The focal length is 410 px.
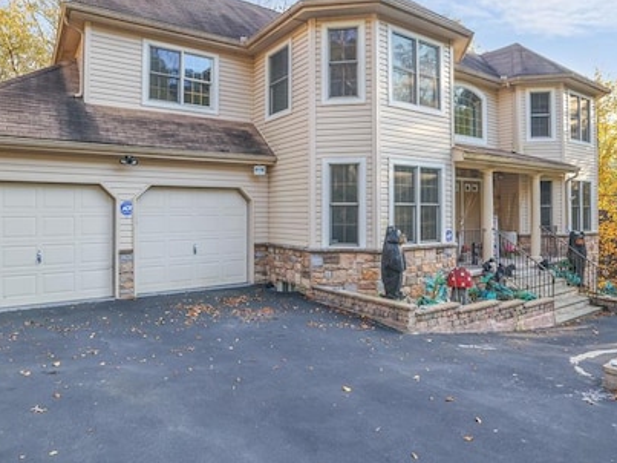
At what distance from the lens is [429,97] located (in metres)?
9.04

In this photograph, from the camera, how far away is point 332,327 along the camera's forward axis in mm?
6966

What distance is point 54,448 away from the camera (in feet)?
11.0

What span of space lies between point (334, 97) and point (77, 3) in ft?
18.2

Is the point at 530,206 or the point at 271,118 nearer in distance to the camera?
the point at 271,118

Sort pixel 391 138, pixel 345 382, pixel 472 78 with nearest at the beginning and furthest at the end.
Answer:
pixel 345 382 → pixel 391 138 → pixel 472 78

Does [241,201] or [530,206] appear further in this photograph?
[530,206]

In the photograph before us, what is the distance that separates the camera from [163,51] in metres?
9.32

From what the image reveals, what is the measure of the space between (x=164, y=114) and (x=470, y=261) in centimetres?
865

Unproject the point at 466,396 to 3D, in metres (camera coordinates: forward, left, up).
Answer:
(4.46, -1.67, -1.72)

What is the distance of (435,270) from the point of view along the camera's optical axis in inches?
357

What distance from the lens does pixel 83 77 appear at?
8680mm

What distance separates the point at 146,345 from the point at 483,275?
291 inches

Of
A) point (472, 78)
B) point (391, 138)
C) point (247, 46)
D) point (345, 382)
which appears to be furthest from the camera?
point (472, 78)

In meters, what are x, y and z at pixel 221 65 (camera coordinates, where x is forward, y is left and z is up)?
(10.06, 2.16, 4.17)

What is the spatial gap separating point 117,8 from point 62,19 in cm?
115

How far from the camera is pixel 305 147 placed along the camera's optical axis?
28.6 feet

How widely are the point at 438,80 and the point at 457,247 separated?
12.8 ft

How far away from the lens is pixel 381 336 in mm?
6614

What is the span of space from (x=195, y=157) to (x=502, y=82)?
10.00m

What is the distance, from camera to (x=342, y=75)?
8418mm

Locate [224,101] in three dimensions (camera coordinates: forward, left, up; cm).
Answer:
(1017, 209, 327)

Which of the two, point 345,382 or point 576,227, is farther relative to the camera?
point 576,227
